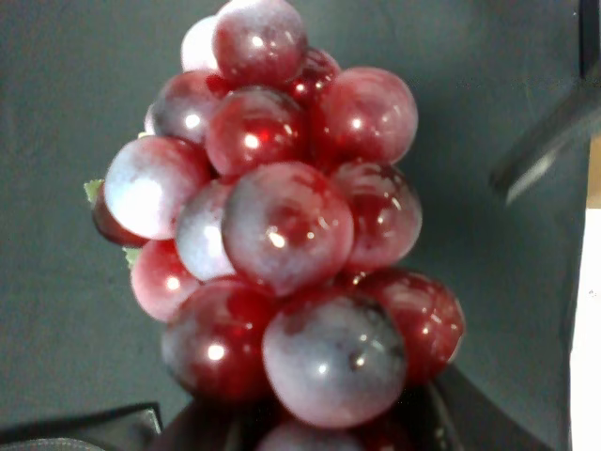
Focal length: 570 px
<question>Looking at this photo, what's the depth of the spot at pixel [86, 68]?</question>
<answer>About 40.8 centimeters from the camera.</answer>
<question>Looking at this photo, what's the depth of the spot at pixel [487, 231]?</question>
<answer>About 39.4 centimeters from the camera.</answer>
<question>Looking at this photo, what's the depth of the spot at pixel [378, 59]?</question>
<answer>About 40.7 centimeters from the camera.</answer>
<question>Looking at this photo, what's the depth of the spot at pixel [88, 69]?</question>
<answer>About 40.8 centimeters from the camera.</answer>
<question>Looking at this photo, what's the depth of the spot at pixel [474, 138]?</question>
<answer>About 40.0 centimeters from the camera.</answer>
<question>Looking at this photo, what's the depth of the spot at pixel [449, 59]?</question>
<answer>About 40.6 centimeters from the camera.</answer>
